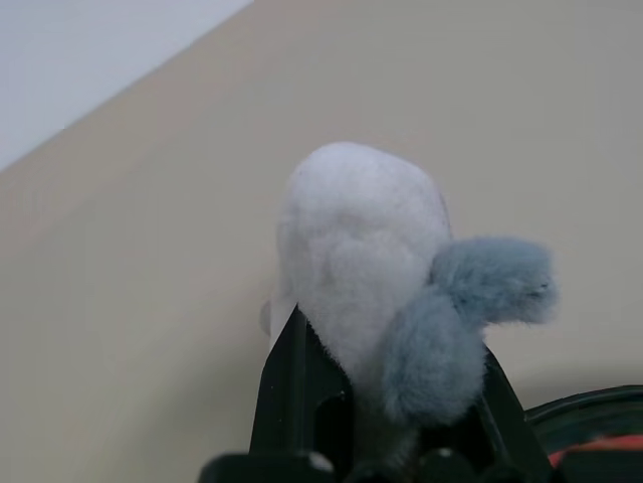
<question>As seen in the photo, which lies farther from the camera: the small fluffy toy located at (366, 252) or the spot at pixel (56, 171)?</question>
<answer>the spot at pixel (56, 171)</answer>
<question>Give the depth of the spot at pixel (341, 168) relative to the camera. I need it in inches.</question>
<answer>about 3.0 in</answer>
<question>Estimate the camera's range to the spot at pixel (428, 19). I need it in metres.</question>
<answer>about 0.396 m</answer>
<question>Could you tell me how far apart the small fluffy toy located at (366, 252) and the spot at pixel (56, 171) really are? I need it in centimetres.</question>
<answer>about 44.9 cm</answer>
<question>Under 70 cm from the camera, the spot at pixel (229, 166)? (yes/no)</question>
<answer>yes</answer>
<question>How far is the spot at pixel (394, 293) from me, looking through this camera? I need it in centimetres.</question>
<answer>about 6.5 cm</answer>
